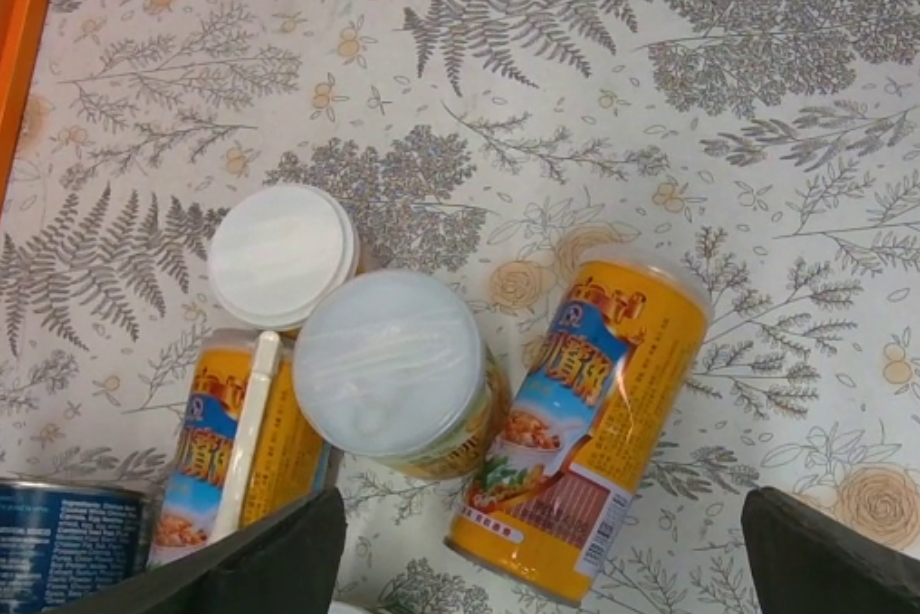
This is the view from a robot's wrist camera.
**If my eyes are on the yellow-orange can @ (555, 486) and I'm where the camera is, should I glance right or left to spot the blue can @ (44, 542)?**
Left.

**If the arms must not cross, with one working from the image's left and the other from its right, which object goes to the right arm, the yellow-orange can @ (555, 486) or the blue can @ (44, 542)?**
The yellow-orange can.

